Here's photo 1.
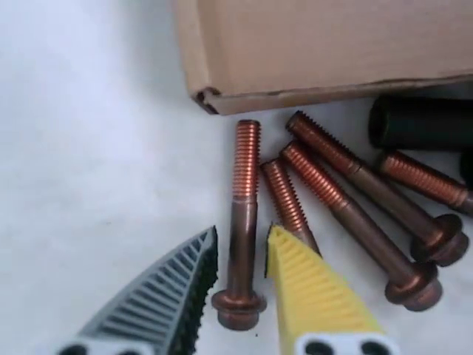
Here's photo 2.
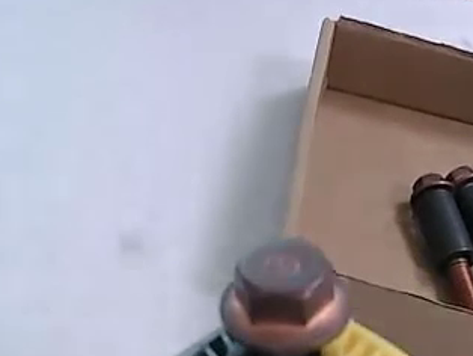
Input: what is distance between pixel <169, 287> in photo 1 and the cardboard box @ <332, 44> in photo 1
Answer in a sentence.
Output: Taking depth into account, pixel <169, 287> in photo 1 and the cardboard box @ <332, 44> in photo 1 are 4.2 inches apart.
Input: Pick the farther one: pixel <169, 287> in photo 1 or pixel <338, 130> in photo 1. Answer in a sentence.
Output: Between pixel <338, 130> in photo 1 and pixel <169, 287> in photo 1, the one that lies farther from the camera is pixel <338, 130> in photo 1.
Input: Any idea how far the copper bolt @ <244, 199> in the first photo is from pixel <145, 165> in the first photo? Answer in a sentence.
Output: Pixel <145, 165> in the first photo lies at a distance from the copper bolt @ <244, 199> in the first photo of about 1.7 inches.
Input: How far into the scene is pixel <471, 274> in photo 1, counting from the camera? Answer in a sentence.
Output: Relative to the camera, pixel <471, 274> in photo 1 sits at a depth of 5.4 inches.
